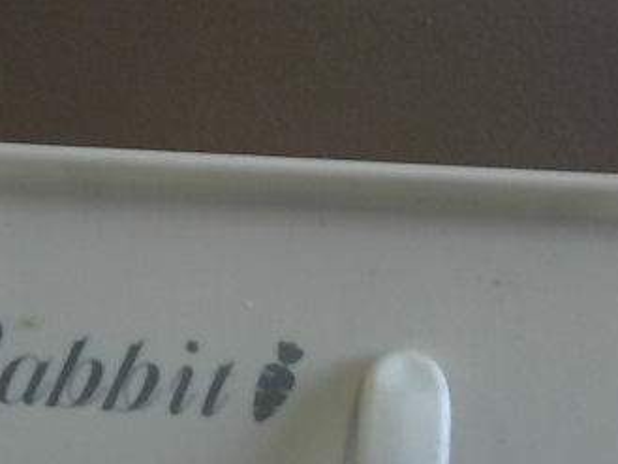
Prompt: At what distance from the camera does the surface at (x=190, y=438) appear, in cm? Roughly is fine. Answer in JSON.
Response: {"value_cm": 18}

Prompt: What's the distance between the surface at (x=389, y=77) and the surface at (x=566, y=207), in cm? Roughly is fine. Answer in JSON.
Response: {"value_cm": 4}

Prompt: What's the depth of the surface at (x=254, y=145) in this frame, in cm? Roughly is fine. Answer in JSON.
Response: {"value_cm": 18}

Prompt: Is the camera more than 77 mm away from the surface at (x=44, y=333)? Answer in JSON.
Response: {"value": true}

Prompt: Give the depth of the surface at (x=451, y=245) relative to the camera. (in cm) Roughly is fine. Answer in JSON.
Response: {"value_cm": 17}

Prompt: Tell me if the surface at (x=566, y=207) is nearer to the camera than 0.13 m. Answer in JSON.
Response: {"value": false}

